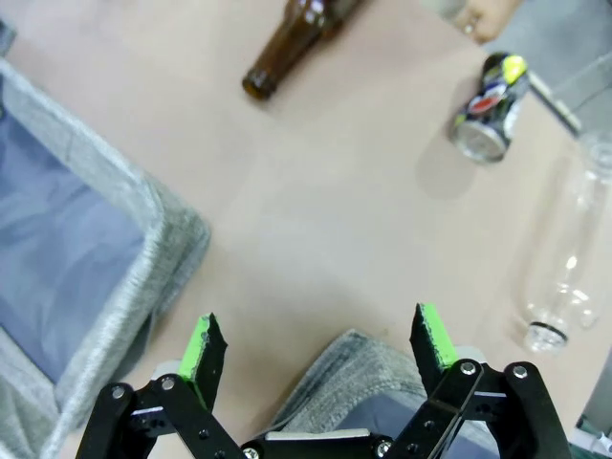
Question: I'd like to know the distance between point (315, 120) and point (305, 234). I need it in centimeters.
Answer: approximately 9.5 centimeters

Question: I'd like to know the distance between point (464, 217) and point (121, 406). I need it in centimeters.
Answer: approximately 26.1 centimeters

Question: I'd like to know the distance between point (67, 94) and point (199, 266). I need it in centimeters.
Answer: approximately 24.1 centimeters

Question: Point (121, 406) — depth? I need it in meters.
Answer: approximately 0.084 meters

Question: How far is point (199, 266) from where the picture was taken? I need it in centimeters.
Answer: approximately 25.7 centimeters

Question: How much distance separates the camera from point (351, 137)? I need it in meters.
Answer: approximately 0.270 meters

